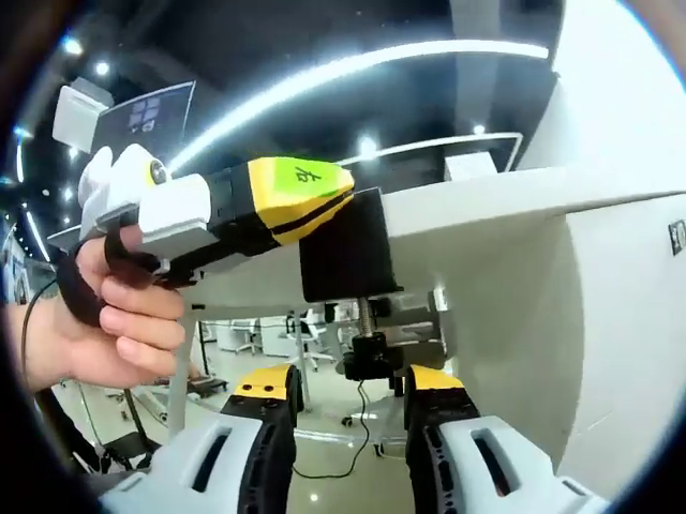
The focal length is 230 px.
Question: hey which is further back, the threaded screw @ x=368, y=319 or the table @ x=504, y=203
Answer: the threaded screw

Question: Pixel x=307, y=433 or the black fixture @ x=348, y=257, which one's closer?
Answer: the black fixture @ x=348, y=257

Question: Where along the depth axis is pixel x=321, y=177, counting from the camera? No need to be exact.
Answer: 10 cm

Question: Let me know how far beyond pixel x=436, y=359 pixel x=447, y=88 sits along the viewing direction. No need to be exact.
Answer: 110 cm

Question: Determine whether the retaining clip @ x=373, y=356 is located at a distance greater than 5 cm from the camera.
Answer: yes

